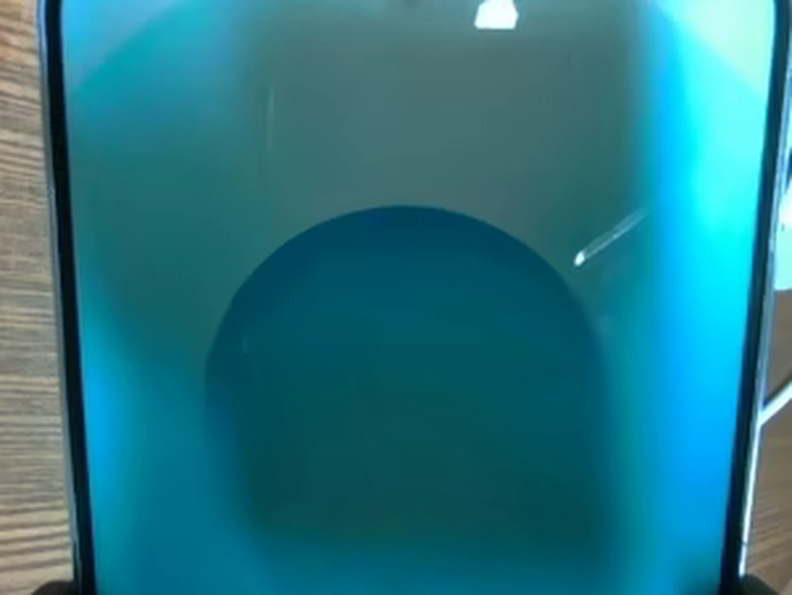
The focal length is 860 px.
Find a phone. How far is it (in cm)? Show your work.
Pixel: (414, 127)
Edges: (61, 359), (761, 354)
Size in pixels = sqrt((761 - 61)^2 + (359 - 354)^2) = 700 px
Physical size: about 6.9 cm
Distance from the camera = focal length * physical size / size in pixels = 860 * 6.9 / 700 = 8.5 cm
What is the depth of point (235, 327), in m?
0.084
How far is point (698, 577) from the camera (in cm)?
8.8
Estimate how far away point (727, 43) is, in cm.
7.7
